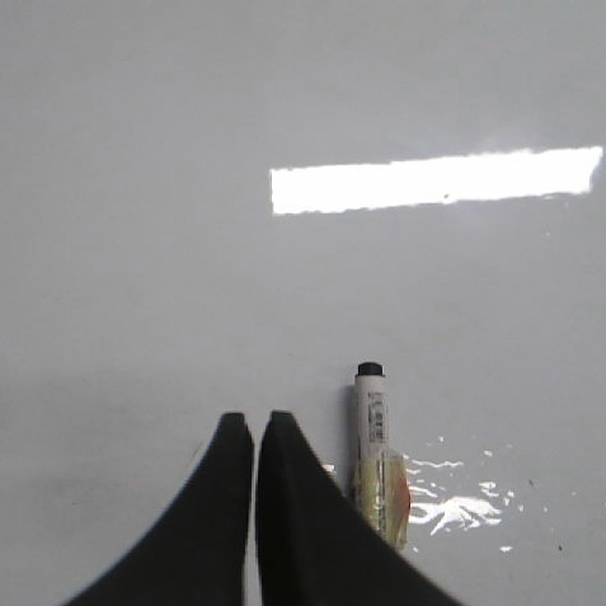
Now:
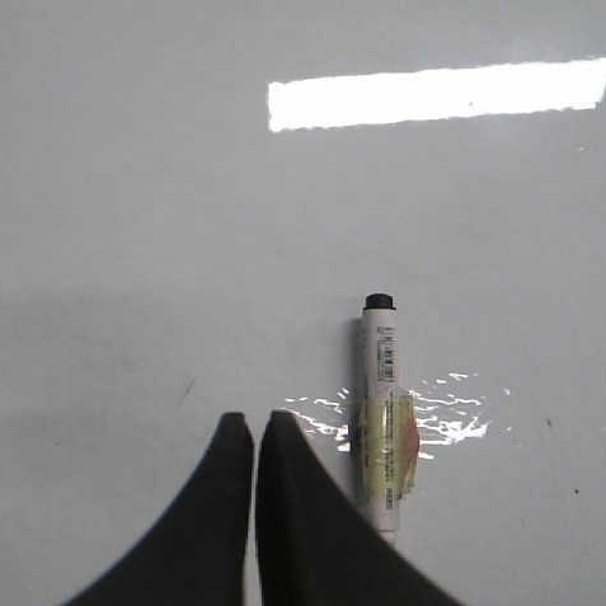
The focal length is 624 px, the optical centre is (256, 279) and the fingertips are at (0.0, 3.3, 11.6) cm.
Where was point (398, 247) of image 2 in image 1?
[388, 321]
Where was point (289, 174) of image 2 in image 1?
[288, 254]
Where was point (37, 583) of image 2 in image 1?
out of view
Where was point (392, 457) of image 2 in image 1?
[385, 514]
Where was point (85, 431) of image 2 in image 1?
[99, 491]
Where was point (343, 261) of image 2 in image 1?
[338, 333]
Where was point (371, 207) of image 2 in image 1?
[364, 285]
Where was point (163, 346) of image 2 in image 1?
[172, 411]
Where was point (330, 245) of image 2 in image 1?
[326, 319]
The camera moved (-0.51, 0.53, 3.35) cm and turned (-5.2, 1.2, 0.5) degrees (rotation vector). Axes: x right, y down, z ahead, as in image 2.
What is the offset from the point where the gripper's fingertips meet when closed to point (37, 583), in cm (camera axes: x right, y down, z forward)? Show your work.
In image 1: out of view, so can't triangulate
Estimated depth ≈ 30.0 cm
Right of the camera ≈ -10.4 cm
Down from the camera ≈ 14.4 cm
Offset = (right, down, depth) − fingertips = (-10.4, 14.4, 30.0) − (0.0, 3.3, 11.6) = (-10.4, 11.1, 18.4) cm
Would closing now pinch that exact spot? no
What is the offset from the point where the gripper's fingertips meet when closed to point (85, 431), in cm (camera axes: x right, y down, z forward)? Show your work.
In image 1: (99, 491)
Lens distortion: small
With the camera's turn undone = (99, 491) rotated by (5.2, -1.2, -0.5) degrees = (91, 432)
Disparity in x = 91 − 85 = 6 px, too small to triangulate
Estimated depth ≈ 30.8 cm
Right of the camera = (x − centre x) × depth ÷ focal length = (85 − 256) × 30.8 ÷ 624 = -8.4 cm
Down from the camera = (y − centre y) × depth ÷ focal length = (431 − 279) × 30.8 ÷ 624 = 7.5 cm
Offset = (right, down, depth) − fingertips = (-8.4, 7.5, 30.8) − (0.0, 3.3, 11.6) = (-8.4, 4.2, 19.2) cm
Would closing now pinch that exact spot? no
